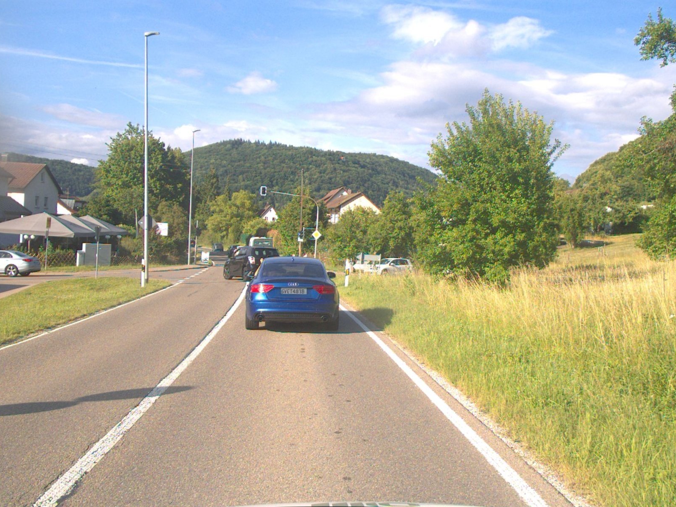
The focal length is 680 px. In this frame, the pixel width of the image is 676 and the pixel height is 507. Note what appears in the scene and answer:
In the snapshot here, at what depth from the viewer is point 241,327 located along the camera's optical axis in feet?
44.7

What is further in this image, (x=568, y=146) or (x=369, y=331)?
(x=568, y=146)

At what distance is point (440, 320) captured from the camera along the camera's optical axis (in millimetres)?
13205

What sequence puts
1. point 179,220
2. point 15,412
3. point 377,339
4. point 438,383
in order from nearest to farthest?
point 15,412
point 438,383
point 377,339
point 179,220

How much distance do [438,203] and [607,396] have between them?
1693cm

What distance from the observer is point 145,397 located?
699cm

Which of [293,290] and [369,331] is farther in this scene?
[369,331]

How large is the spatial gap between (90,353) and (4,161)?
244 ft

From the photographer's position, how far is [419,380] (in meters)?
8.18

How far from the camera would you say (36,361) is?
364 inches

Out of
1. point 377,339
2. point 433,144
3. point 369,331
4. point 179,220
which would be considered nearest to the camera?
point 377,339

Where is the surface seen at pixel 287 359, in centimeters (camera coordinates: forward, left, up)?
(966, 72, -144)

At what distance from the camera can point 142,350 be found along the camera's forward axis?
401 inches

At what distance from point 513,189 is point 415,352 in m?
13.0

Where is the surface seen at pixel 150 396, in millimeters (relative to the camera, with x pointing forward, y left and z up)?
(6974, 1918, -1393)

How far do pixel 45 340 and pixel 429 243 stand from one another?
1593 centimetres

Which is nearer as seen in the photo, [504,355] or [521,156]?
[504,355]

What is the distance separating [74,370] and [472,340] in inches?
225

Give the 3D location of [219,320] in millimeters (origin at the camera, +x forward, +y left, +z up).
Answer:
(14761, 2578, -1390)

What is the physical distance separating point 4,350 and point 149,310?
663 cm

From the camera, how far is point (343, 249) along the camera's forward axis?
55588 millimetres

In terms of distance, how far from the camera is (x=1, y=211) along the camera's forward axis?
190 ft

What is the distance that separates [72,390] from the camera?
731 centimetres
